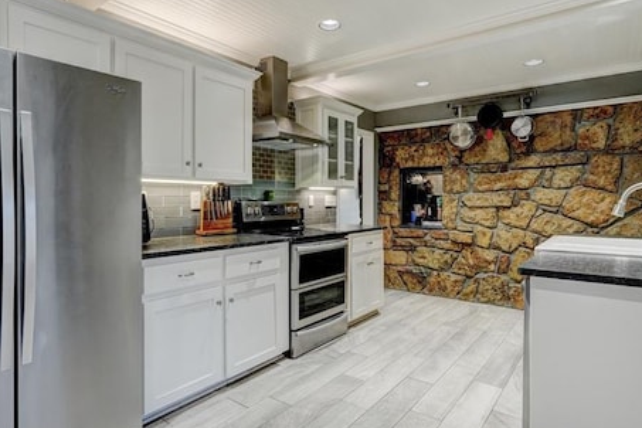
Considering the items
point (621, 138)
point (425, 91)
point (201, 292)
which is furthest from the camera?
point (425, 91)

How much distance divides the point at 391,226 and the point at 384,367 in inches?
107

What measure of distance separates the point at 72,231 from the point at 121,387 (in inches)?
31.2

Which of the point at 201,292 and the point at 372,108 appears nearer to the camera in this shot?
the point at 201,292

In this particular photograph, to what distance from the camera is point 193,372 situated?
2.32 meters

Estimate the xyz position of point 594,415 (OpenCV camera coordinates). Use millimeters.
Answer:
(988, 732, 1524)

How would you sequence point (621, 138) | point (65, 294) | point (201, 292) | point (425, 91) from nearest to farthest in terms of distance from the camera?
point (65, 294)
point (201, 292)
point (621, 138)
point (425, 91)

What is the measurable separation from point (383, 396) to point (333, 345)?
2.96ft

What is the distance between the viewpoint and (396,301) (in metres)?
4.89

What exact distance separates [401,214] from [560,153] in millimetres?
1921

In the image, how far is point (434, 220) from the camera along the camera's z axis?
5.29 m

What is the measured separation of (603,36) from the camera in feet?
10.8

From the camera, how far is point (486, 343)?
349 centimetres

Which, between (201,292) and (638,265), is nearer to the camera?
(638,265)

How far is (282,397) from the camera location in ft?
8.14

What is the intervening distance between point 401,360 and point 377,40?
260cm

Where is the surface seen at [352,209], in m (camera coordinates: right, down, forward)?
(0.39, -0.07, 5.19)

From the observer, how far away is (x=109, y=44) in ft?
7.47

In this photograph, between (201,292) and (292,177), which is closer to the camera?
(201,292)

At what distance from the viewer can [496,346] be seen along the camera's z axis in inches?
135

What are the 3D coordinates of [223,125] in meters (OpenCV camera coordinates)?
(-0.77, -0.69, 3.00)

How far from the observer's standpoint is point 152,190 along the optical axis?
9.32 ft

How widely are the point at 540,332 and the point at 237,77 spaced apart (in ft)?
8.69
